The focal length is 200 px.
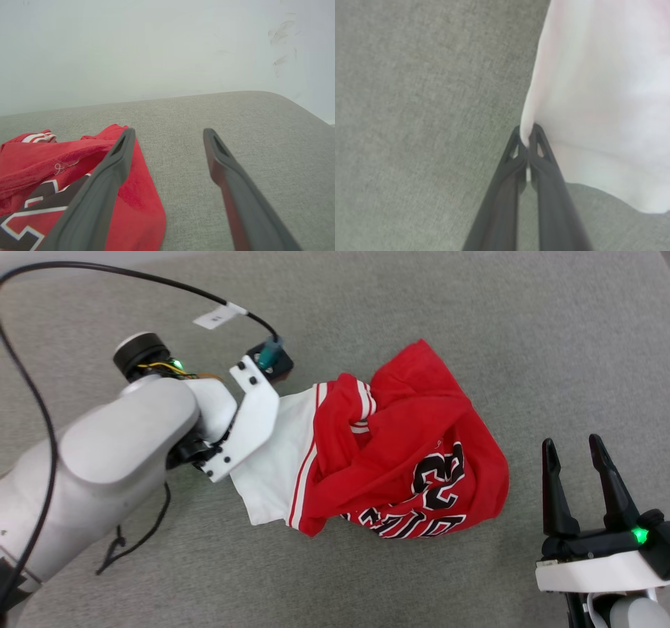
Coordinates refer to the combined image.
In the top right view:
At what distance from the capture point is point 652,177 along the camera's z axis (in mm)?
97

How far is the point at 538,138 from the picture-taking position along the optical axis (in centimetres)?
9.5

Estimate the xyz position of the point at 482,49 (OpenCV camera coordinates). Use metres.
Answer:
(-0.010, -0.039, 0.105)

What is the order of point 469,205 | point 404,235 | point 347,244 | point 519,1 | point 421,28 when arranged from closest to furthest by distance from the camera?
point 519,1
point 421,28
point 469,205
point 404,235
point 347,244

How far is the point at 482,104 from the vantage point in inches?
4.48

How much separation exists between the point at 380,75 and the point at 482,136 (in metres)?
0.07

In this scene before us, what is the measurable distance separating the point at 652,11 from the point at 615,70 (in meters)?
0.03

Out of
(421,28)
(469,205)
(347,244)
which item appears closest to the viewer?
(421,28)

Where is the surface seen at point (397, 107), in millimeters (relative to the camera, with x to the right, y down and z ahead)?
(-63, -11, 134)

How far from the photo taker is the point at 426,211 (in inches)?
6.11

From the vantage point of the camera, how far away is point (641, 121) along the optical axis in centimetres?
9.0

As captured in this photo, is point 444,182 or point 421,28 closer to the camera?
point 421,28

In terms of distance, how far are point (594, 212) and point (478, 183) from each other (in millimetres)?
72

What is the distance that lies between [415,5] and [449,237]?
0.15 metres

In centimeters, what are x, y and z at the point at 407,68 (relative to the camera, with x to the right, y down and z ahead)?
(-5.3, -3.2, 12.4)

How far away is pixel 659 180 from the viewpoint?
96 millimetres

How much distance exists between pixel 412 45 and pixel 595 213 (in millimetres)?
141

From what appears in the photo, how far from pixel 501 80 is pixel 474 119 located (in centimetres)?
2.8

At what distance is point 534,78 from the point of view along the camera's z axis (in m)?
0.10

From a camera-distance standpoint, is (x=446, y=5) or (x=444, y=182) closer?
(x=446, y=5)

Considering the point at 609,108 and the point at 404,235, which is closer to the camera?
the point at 609,108

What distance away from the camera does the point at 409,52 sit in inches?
4.71

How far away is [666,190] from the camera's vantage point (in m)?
0.10
